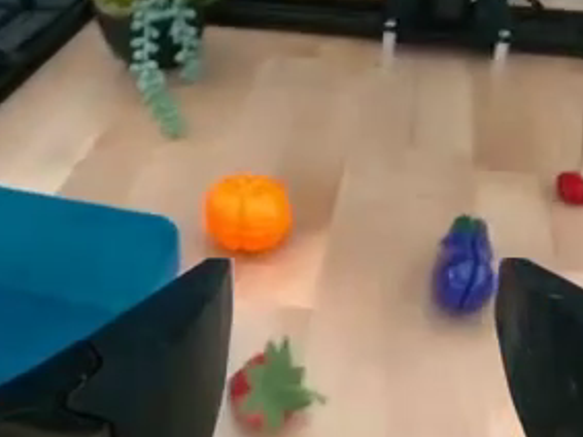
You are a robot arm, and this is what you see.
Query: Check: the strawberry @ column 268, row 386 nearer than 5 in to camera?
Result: no
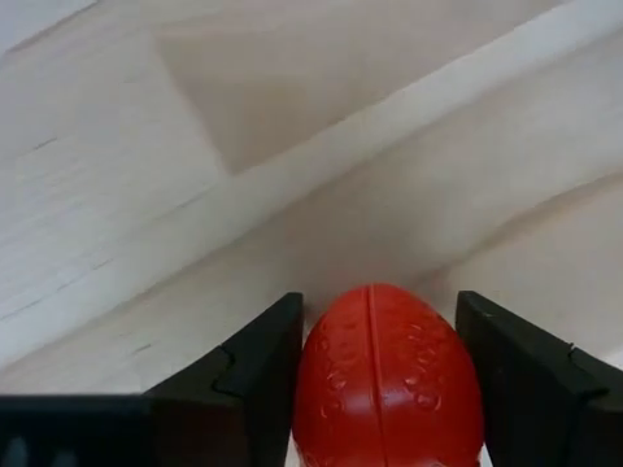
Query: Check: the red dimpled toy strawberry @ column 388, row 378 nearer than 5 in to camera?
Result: yes
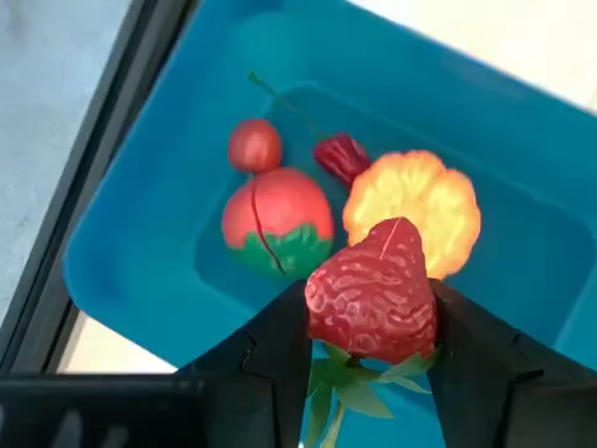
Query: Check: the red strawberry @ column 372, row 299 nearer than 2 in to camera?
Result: no
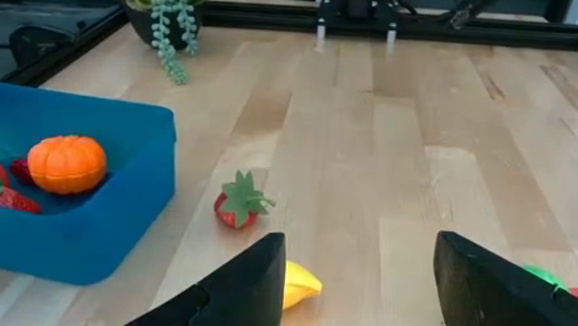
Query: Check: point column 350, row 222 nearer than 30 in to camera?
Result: yes
